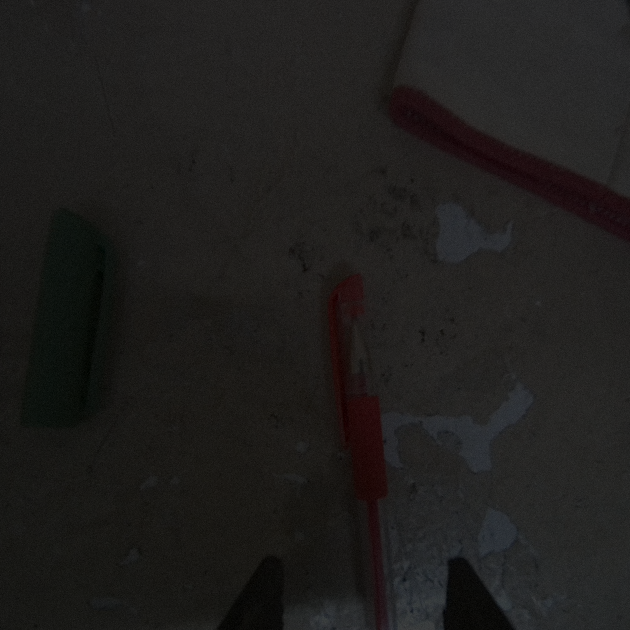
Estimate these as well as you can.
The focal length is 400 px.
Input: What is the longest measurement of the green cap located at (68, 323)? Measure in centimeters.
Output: 5.4
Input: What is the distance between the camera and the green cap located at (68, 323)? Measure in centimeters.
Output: 11.1
